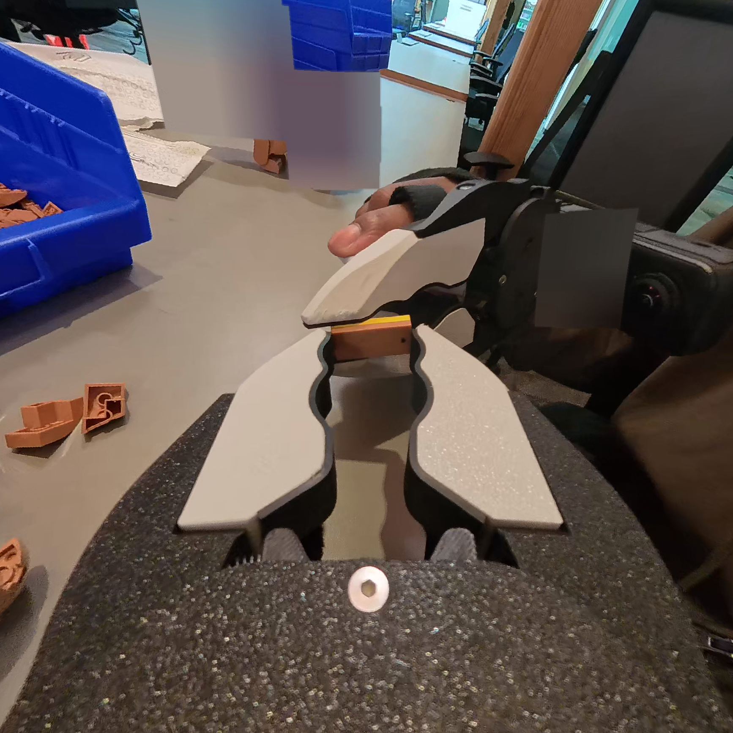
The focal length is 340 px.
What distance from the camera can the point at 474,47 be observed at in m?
4.375

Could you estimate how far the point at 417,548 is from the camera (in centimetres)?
16.3

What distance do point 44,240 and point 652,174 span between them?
831 mm

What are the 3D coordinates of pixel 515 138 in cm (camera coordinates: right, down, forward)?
(60.7, -92.3, 134.1)

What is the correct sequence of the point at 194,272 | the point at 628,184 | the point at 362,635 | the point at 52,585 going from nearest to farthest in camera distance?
the point at 362,635, the point at 52,585, the point at 194,272, the point at 628,184

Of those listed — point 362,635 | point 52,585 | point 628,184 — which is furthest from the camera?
point 628,184

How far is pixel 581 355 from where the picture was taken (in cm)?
31.5

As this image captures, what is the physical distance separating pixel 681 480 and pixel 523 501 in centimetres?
24.3

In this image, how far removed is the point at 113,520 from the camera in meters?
0.064

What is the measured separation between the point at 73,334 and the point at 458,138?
106.7 centimetres

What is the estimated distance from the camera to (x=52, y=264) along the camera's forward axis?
0.612 ft

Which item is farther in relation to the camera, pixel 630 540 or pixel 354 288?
pixel 354 288

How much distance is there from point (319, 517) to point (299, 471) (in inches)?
0.47

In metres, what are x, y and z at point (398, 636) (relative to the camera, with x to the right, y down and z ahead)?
(0.004, 0.036, 0.046)

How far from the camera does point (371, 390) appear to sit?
0.715 ft

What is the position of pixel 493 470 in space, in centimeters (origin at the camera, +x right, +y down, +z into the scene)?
(2.7, 2.2, 7.2)

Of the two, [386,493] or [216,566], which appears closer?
[216,566]

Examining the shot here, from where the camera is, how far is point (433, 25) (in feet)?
15.033

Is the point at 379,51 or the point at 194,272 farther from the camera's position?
the point at 379,51

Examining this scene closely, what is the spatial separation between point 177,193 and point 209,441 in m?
0.335

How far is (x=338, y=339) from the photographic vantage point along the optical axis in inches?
5.33

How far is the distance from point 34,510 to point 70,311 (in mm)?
122

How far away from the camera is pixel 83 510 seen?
147 mm
